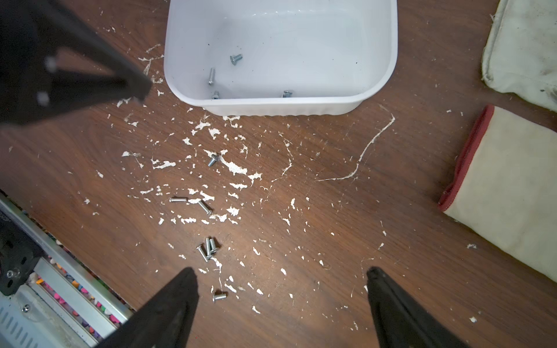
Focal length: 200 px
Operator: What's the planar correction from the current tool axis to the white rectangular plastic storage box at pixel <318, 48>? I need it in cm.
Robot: Aligning the claw with the white rectangular plastic storage box at pixel <318, 48> in gripper coordinates takes 4.9 cm to the right and 10.6 cm up.
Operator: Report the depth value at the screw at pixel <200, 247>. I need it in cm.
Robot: 25.2 cm or so.
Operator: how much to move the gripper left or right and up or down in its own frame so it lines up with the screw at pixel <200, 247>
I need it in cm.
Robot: In the tool frame, pointing the fingers straight at the screw at pixel <200, 247> calls for a shift of 10.5 cm to the left and 10.9 cm down.
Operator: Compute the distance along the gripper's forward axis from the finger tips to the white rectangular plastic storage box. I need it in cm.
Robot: Close to 24.1 cm.
